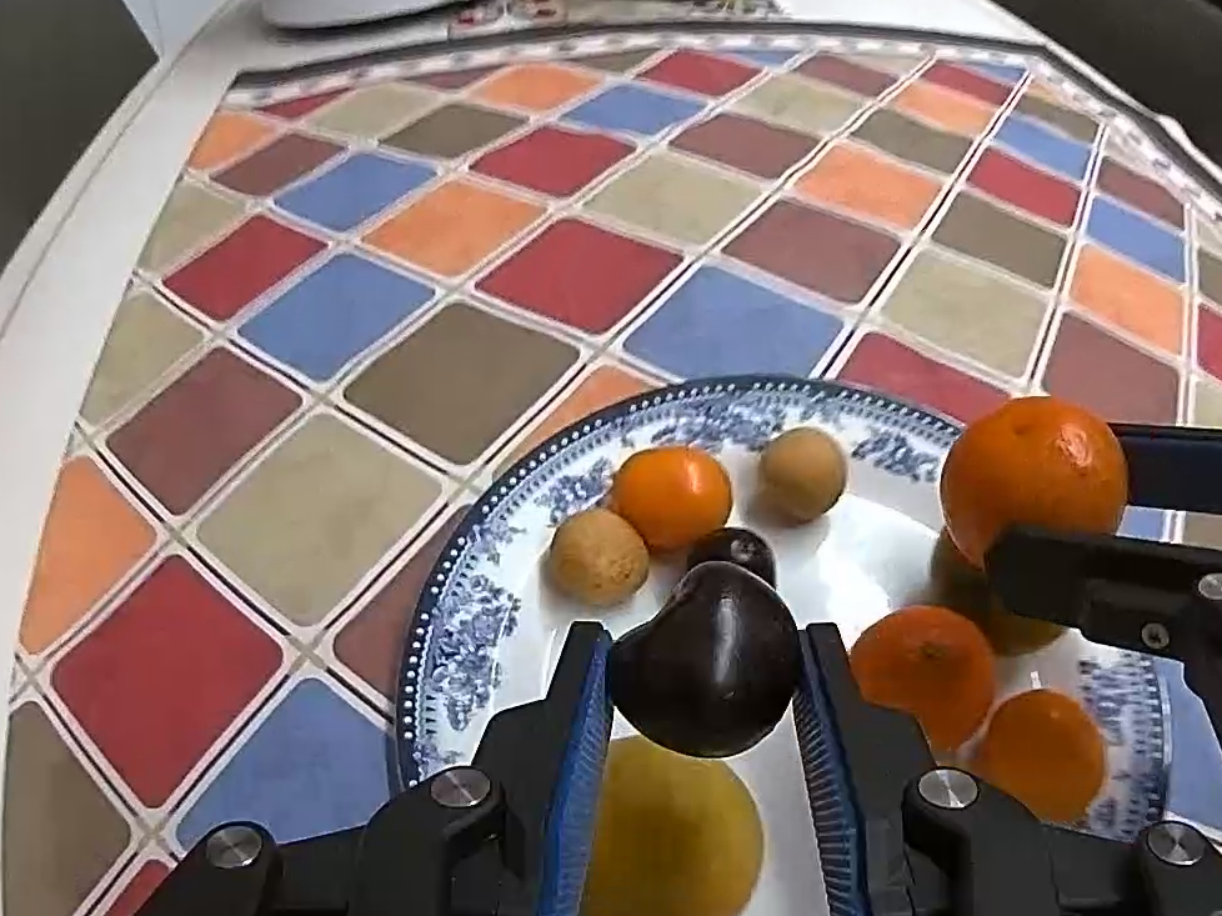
Judging by depth from the camera, is the blue-and-white plate @ (512, 590) farther or closer than the dark purple plum @ (706, 677)?
farther
which way does the dark purple plum @ (706, 677) need to move to get to the blue-and-white plate @ (512, 590)? left or right?
left
I'm curious, is the dark purple plum @ (706, 677) narrower than 1 centimeter? (Y/N)
N.
If the robot picked up the dark purple plum @ (706, 677) and carried it over to the yellow pear @ (675, 840), would it move up or down in the image?
down
Which direction in the image, down or up, should the yellow pear @ (675, 840) be moved toward the blue-and-white plate @ (512, 590)?
up
